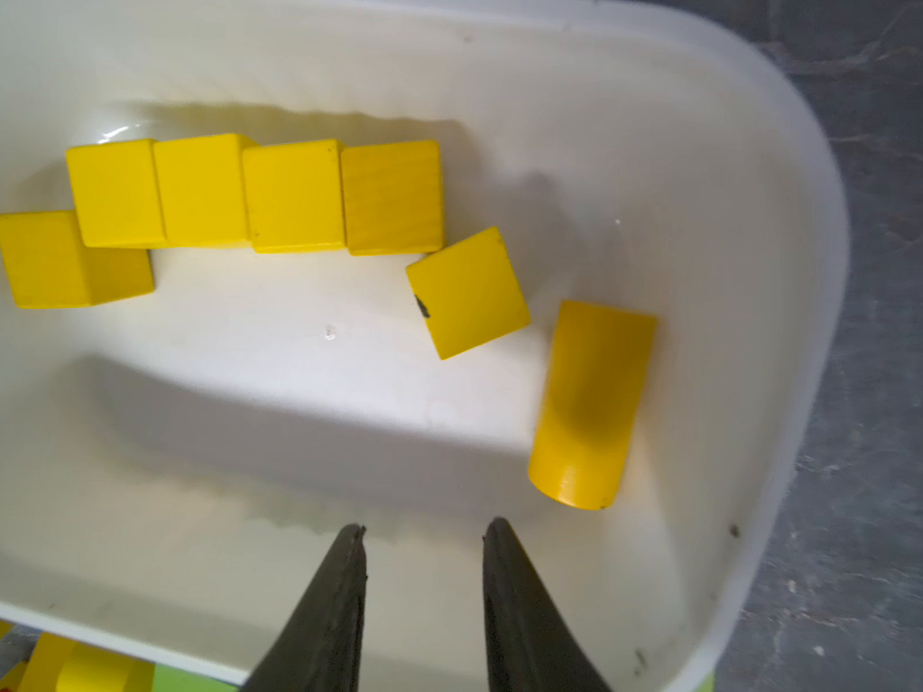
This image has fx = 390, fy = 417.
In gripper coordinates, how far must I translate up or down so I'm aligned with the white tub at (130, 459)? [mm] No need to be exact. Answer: 32mm down.
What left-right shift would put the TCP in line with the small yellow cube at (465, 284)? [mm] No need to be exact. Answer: 13mm right.
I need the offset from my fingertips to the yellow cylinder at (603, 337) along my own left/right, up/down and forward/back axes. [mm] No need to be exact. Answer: 57mm right, then 33mm up, then 47mm forward.
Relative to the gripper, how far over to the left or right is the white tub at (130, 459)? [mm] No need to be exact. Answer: 126mm left.
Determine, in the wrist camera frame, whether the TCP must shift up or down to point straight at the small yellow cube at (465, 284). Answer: Up.
